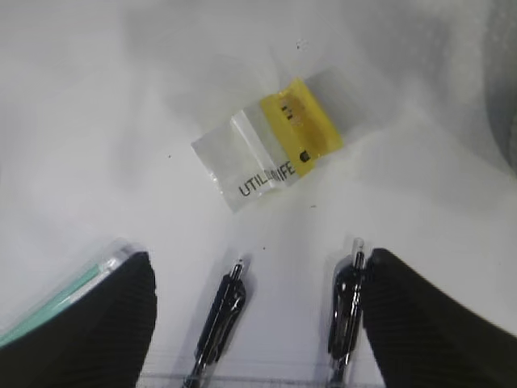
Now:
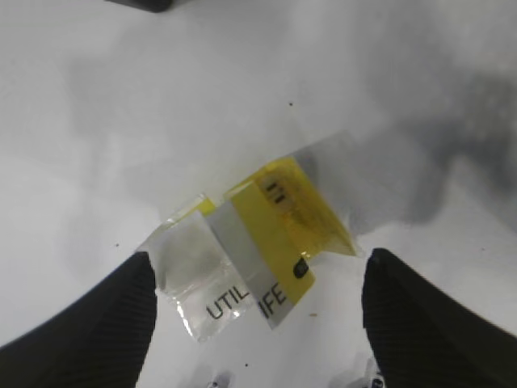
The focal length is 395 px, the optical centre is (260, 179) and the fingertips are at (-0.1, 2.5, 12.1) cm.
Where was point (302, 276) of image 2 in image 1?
[305, 161]
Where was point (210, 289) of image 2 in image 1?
[241, 175]
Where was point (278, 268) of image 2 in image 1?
[289, 152]
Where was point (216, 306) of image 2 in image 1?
[245, 187]
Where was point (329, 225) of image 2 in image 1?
[327, 132]
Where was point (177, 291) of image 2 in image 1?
[218, 174]
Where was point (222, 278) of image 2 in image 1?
[249, 167]
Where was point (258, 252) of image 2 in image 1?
[276, 139]
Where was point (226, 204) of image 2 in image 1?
[255, 105]
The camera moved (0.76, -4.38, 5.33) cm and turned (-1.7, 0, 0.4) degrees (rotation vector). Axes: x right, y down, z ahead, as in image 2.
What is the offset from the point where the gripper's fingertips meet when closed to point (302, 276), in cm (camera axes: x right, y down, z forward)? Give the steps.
In image 1: (305, 161)
Lens distortion: small
Without the rotation = (305, 161) rotated by (1.7, 0, -0.4) degrees = (305, 149)
Parallax in y = 149 − 276 = -127 px
Pixels from centre = 149 − 179 = -30 px
Depth = (focal length × move down − pixels from centre × move ahead) / parallax = (395 × (-4.38) − (-30) × 5.33) / (-127) = (-1730.1 − (-159.9)) / (-127) = -1570.2 / (-127) = 12.4 cm
Right of the camera = (x − centre x) × depth / focal length = (302 − 260) × 12.4 / 395 = 1.3 cm
Down from the camera = (y − centre y) × depth / focal length = (276 − 179) × 12.4 / 395 = 3.0 cm
From the fingertips = (right, down, depth) − fingertips = (1.3, 3.0, 12.4) − (-0.1, 2.5, 12.1) = (1.4, 0.5, 0.3) cm
Between the fingers? yes
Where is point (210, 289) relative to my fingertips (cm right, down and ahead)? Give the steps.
In image 1: (241, 175)
Lens distortion: small
Without the rotation = (241, 175) rotated by (1.7, 0, -0.4) degrees = (241, 163)
Parallax in y = 163 − 289 = -126 px
Pixels from centre = 163 − 179 = -16 px
Depth = (focal length × move down − pixels from centre × move ahead) / parallax = (395 × (-4.38) − (-16) × 5.33) / (-126) = (-1730.1 − (-85.28)) / (-126) = -1644.82 / (-126) = 13.1 cm
Right of the camera = (x − centre x) × depth / focal length = (210 − 260) × 13.1 / 395 = -1.7 cm
Down from the camera = (y − centre y) × depth / focal length = (289 − 179) × 13.1 / 395 = 3.6 cm
From the fingertips = (right, down, depth) − fingertips = (-1.7, 3.6, 13.1) − (-0.1, 2.5, 12.1) = (-1.6, 1.1, 1.0) cm
Between the fingers? maybe
